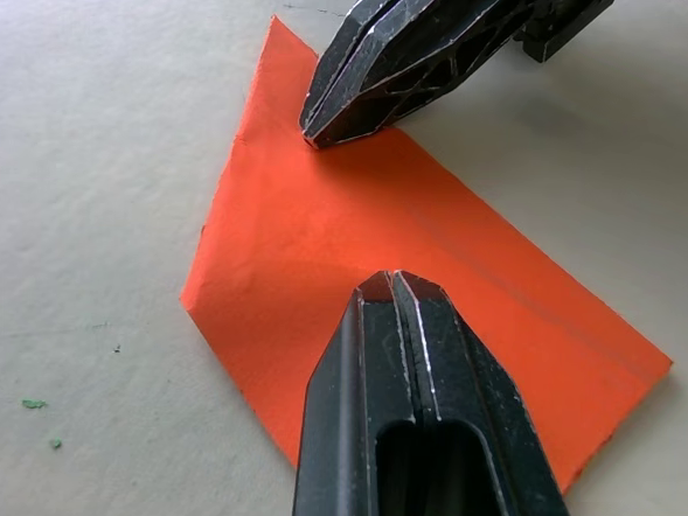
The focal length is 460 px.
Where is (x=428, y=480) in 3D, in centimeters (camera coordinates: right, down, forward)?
(1.1, 2.9, 6.0)

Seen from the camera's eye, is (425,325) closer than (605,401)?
Yes

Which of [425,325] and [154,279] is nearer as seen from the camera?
[425,325]

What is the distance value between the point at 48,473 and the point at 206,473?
27mm

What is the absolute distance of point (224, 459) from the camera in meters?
0.084

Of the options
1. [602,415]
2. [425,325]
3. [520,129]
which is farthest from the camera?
[520,129]

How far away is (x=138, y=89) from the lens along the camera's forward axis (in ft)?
0.415

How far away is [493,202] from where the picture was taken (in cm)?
11.7

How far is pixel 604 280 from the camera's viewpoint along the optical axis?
0.351 feet

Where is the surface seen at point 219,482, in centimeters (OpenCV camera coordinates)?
(-2.2, 4.0, 8.2)

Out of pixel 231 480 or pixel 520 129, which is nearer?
pixel 231 480

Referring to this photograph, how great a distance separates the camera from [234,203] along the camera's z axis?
0.109 m

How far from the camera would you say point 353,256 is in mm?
103

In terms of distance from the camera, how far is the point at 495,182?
4.68 inches

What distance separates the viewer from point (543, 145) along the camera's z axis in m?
0.124

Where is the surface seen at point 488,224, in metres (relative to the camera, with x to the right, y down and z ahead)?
(0.037, -0.009, 0.117)

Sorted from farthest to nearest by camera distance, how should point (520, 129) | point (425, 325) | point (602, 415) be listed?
point (520, 129)
point (602, 415)
point (425, 325)

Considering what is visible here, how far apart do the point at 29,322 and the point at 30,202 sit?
3.0 centimetres

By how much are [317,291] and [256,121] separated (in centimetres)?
5.0

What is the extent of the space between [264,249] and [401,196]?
0.040m

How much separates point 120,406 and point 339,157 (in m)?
0.077

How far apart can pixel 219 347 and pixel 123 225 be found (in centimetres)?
3.8

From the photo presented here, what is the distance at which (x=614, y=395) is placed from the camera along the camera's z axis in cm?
9.4
